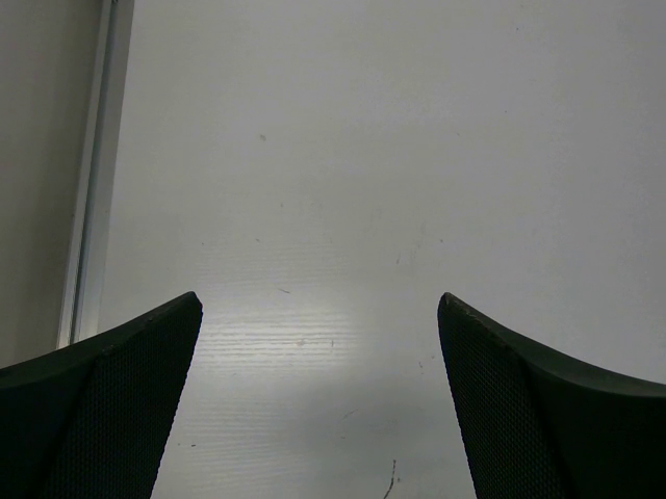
Using depth, how far is pixel <453, 149> from pixel <279, 42>?
The distance from pixel <453, 149> to pixel <279, 42> is 24 centimeters.
Compute the norm of the vector from pixel <559, 178> to pixel <127, 473>.
The 3D distance between pixel <559, 178> and pixel <127, 473> comes to 47 centimeters.
Order pixel <279, 42> and pixel <127, 473> by distance to the camera: which is closest?
When pixel <279, 42> and pixel <127, 473> are compared by distance to the camera, the closer is pixel <127, 473>.
From the camera, how far is pixel <479, 160>?
Pixel <479, 160> is at a depth of 44 centimeters.
Could you work out the distance between pixel <131, 106> and pixel <479, 160>?
Measured in 3D, the distance from pixel <131, 106> to pixel <479, 160> is 38 centimeters.
What's the camera's distance to pixel <453, 149>?
The camera sees pixel <453, 149> at a depth of 44 centimeters.
